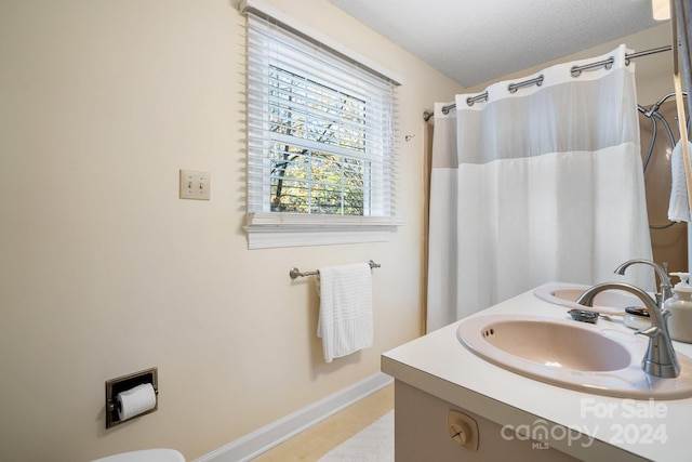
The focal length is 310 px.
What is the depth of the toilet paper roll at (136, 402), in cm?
106.4
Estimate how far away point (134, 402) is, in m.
1.106
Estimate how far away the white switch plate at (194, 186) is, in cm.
126.0
